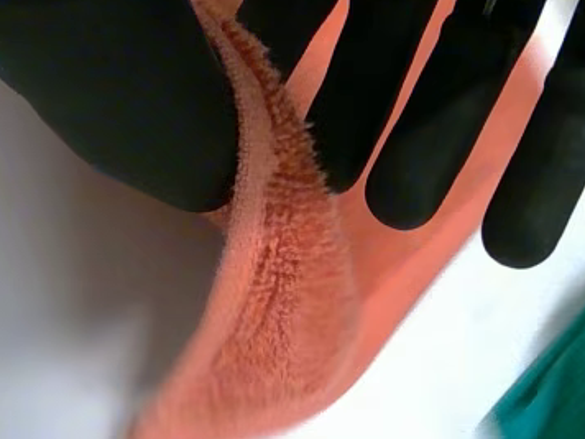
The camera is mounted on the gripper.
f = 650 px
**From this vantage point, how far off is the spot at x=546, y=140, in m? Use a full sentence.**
The camera sees the spot at x=546, y=140 at a depth of 0.117 m.

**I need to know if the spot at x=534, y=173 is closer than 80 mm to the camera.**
No

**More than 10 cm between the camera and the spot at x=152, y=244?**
Yes

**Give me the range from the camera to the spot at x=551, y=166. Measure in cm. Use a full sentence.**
The spot at x=551, y=166 lies at roughly 11.6 cm from the camera.

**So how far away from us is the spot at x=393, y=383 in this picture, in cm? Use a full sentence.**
Looking through the camera, the spot at x=393, y=383 is about 21.9 cm away.

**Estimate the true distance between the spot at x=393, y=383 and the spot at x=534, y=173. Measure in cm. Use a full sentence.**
The straight-line distance between the spot at x=393, y=383 and the spot at x=534, y=173 is 12.1 cm.

